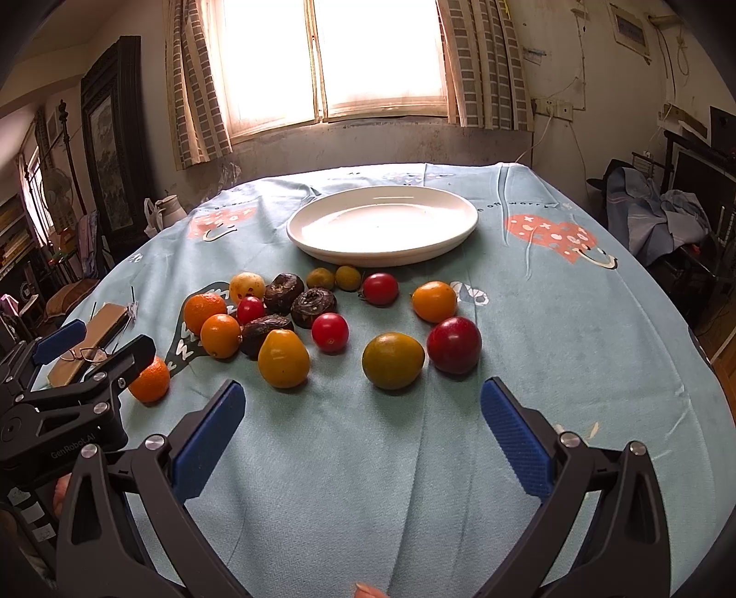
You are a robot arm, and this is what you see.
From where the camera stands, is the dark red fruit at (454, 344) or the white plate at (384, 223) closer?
dark red fruit
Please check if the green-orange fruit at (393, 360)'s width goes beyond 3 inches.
Nope.
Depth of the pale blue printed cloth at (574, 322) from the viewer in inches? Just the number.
7.6
